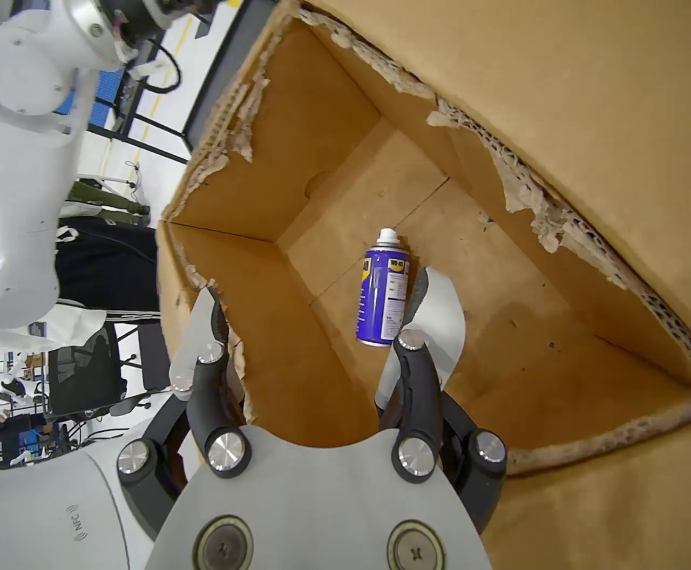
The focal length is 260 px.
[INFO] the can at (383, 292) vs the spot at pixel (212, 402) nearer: the spot at pixel (212, 402)
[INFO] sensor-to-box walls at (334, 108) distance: 27 centimetres
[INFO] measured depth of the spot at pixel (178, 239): 26 centimetres
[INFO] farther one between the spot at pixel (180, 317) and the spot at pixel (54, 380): the spot at pixel (54, 380)
